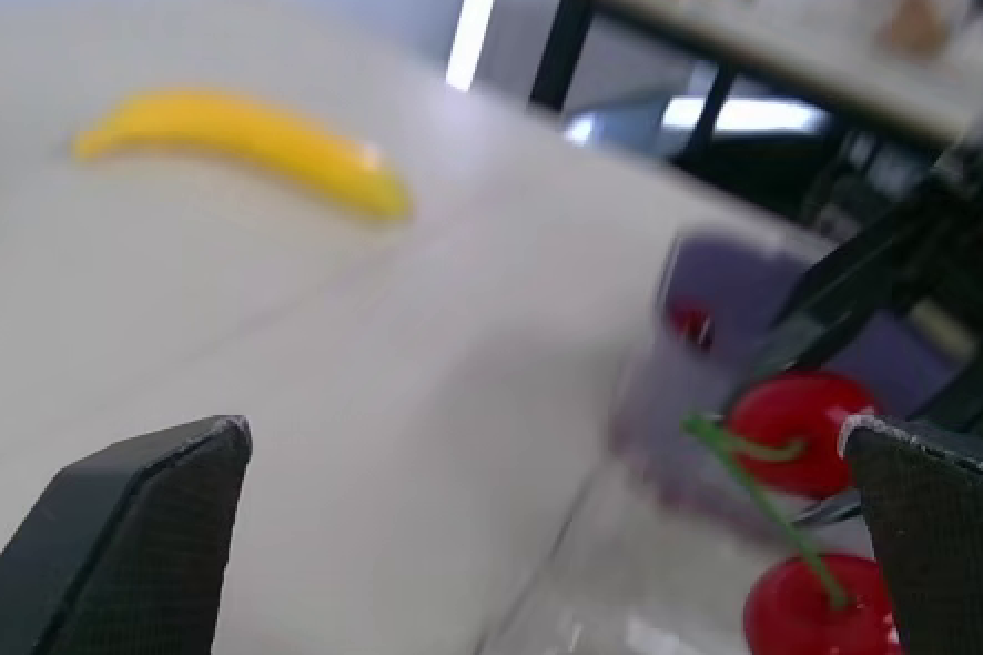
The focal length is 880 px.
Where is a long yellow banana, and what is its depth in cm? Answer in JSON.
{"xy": [345, 169], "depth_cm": 50.9}
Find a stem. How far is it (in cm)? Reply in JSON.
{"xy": [695, 425], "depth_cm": 17.0}
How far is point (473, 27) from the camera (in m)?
1.323
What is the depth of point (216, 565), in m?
0.087
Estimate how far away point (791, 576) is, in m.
0.142
